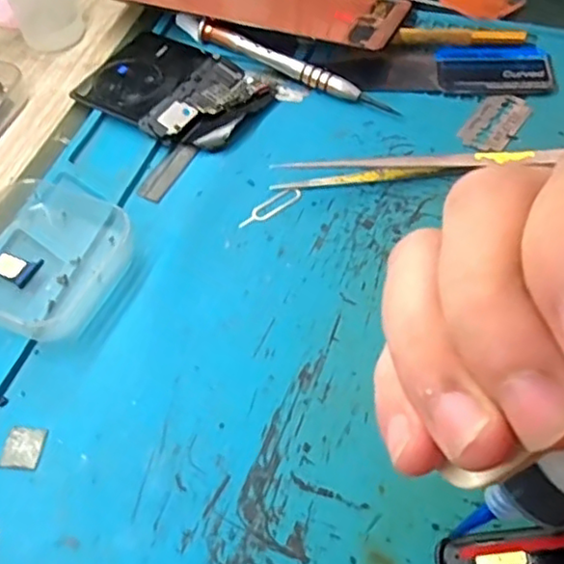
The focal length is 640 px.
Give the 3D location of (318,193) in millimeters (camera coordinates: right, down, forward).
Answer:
(16, -39, 282)

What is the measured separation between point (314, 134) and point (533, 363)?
0.22 meters

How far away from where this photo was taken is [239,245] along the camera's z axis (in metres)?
0.27

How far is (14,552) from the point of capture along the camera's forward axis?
0.20 metres

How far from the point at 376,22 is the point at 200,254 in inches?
6.46

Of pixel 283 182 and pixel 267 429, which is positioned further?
pixel 283 182

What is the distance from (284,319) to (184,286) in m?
0.04

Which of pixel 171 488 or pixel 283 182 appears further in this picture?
pixel 283 182

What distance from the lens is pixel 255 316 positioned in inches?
9.70

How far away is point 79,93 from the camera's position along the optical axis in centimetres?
31.8

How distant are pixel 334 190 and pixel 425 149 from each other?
49mm

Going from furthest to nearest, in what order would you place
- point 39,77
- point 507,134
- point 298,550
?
point 39,77, point 507,134, point 298,550

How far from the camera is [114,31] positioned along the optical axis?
14.45 inches

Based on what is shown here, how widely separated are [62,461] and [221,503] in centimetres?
5.6

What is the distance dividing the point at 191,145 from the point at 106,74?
2.77 inches

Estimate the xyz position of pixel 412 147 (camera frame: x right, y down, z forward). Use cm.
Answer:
(6.0, -6.2, 29.7)

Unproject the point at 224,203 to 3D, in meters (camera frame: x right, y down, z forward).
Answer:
(-0.026, -0.034, 0.279)

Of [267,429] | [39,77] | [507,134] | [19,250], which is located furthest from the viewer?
[39,77]

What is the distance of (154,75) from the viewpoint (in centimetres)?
32.2

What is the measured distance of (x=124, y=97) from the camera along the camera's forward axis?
1.029 feet

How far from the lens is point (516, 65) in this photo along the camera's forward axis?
0.33 meters

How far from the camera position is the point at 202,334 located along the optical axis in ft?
0.79

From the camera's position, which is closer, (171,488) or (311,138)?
(171,488)
